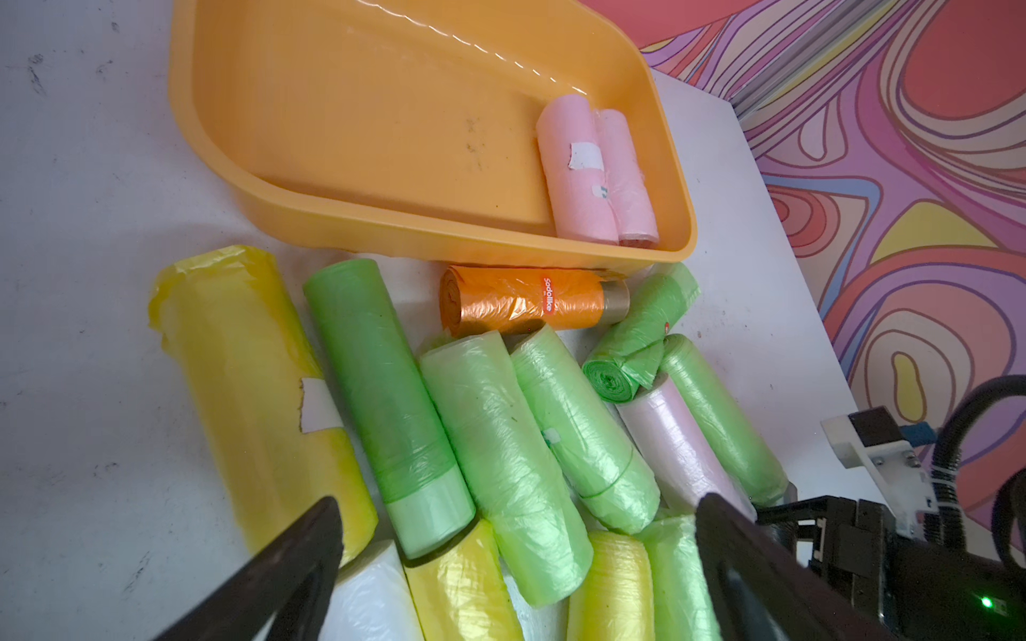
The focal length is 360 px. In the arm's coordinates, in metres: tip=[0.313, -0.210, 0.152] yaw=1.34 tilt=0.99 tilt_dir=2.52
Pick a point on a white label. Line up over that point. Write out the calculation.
White label: at (318, 415)
Spot straight below the gripper: (410, 502)
Gap right in the image ≈ -0.048 m
Gap up in the image ≈ 0.034 m
Image right, in the arm's axes = (cos(yaw), sin(yaw)) = (cos(1.34), sin(1.34)) = (0.229, 0.973)
Image up, in the arm's axes = (-sin(yaw), cos(yaw)) = (-0.973, 0.229)
Move = gap right × image right + gap up × image up = -0.048 × (0.229, 0.973) + 0.034 × (-0.973, 0.229) = (-0.044, -0.039) m
Target = tip + move = (0.313, -0.210) + (-0.044, -0.039) = (0.269, -0.249) m
Length of the move = √((-0.044)² + (-0.039)²) = 0.059 m
Lined up before moving (within 0.02 m)? 0.059 ≥ 0.02, so no
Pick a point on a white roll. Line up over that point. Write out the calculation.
White roll: at (372, 612)
Spot straight below the gripper: (410, 502)
Gap right in the image ≈ -0.013 m
Gap up in the image ≈ -0.041 m
Image right, in the arm's axes = (cos(yaw), sin(yaw)) = (cos(1.34), sin(1.34)) = (0.229, 0.973)
Image up, in the arm's axes = (-sin(yaw), cos(yaw)) = (-0.973, 0.229)
Move = gap right × image right + gap up × image up = -0.013 × (0.229, 0.973) + (-0.041) × (-0.973, 0.229) = (0.037, -0.022) m
Target = tip + move = (0.313, -0.210) + (0.037, -0.022) = (0.350, -0.232) m
Length of the move = √(0.037² + (-0.022)²) = 0.043 m
Lined up before moving (within 0.02 m)? 0.043 ≥ 0.02, so no
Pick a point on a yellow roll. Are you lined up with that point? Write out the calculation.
Yellow roll: at (457, 586)
Spot straight below the gripper: (410, 502)
Gap right in the image ≈ 0.024 m
Gap up in the image ≈ -0.035 m
Image right, in the arm's axes = (cos(yaw), sin(yaw)) = (cos(1.34), sin(1.34)) = (0.229, 0.973)
Image up, in the arm's axes = (-sin(yaw), cos(yaw)) = (-0.973, 0.229)
Move = gap right × image right + gap up × image up = 0.024 × (0.229, 0.973) + (-0.035) × (-0.973, 0.229) = (0.040, 0.015) m
Target = tip + move = (0.313, -0.210) + (0.040, 0.015) = (0.353, -0.195) m
Length of the move = √(0.040² + 0.015²) = 0.043 m
Lined up (within 0.02 m)? 0.043 ≥ 0.02, so no
